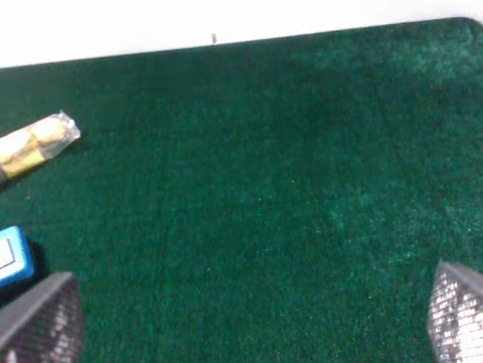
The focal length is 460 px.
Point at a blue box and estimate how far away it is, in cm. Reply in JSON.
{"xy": [11, 258], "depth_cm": 42.5}
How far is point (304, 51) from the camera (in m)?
0.636
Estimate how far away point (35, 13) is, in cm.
63.6
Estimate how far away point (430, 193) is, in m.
0.466
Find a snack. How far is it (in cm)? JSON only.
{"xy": [34, 144], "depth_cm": 53.8}
